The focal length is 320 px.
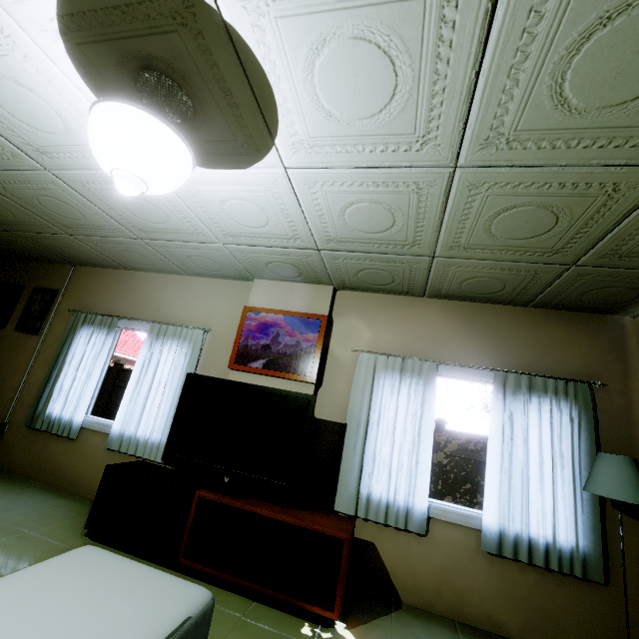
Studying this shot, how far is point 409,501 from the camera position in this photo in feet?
9.54

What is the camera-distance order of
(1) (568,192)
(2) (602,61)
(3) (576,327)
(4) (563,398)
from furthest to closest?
1. (3) (576,327)
2. (4) (563,398)
3. (1) (568,192)
4. (2) (602,61)

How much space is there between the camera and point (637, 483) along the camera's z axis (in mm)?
2240

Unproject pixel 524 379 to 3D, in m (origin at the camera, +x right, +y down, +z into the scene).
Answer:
(1.93, 0.57, 3.00)

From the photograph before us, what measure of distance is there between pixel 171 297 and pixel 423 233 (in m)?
3.33

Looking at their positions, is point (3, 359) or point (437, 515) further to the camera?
point (3, 359)

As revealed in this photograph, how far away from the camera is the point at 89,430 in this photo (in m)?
3.88

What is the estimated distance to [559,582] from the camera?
2557 mm

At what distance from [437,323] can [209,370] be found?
8.71 feet

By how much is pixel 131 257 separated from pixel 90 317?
112cm

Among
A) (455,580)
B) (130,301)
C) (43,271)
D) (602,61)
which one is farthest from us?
(43,271)

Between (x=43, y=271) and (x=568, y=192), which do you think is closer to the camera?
(x=568, y=192)

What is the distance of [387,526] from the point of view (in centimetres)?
292

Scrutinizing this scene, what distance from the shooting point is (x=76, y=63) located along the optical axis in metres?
1.57

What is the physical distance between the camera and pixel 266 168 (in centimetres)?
204

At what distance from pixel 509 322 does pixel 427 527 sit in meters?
2.10

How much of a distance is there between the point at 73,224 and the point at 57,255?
5.00ft

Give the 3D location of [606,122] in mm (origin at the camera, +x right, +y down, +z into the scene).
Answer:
(1230, -845, 1369)

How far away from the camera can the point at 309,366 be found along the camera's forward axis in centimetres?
337

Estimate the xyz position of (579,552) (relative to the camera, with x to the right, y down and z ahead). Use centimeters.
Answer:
(207, 185, 254)

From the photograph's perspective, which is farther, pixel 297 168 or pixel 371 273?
pixel 371 273

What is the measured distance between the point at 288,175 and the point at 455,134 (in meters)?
1.01

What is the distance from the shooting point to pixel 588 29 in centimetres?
109
